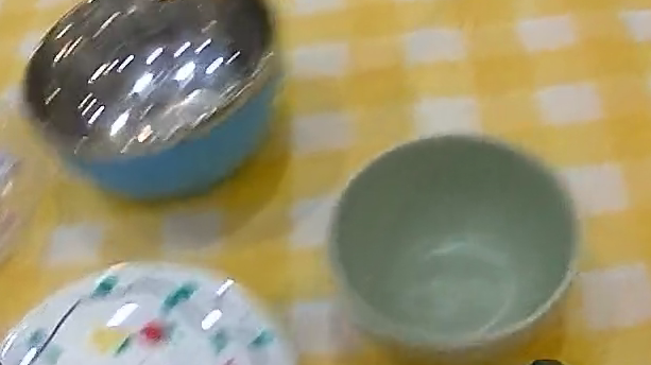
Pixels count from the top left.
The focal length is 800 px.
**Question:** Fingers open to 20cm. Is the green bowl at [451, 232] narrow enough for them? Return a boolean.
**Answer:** True

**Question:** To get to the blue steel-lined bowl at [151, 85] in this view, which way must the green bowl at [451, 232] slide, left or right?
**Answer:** Left

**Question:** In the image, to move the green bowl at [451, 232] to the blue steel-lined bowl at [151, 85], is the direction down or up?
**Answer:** Up

